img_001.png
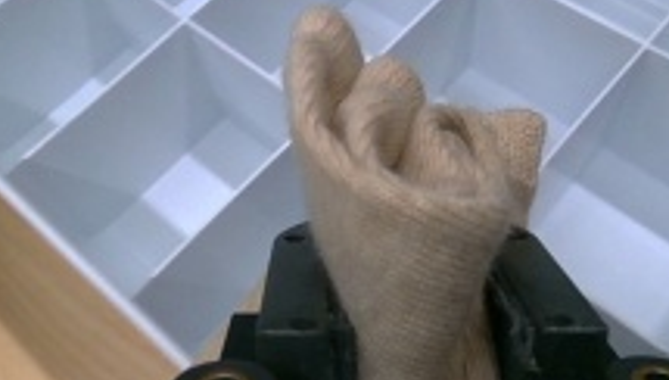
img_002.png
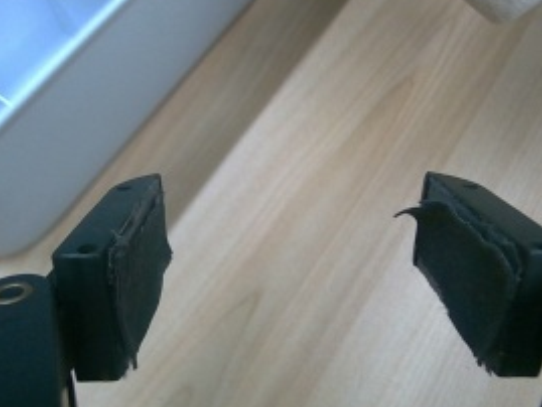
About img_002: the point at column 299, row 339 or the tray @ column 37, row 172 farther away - the point at column 299, row 339
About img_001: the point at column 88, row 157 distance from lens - 227 mm
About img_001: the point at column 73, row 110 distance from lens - 287 mm
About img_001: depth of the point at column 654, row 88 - 212 mm
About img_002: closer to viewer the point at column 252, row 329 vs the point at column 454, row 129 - the point at column 252, row 329
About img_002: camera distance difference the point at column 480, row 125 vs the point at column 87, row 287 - 160 mm
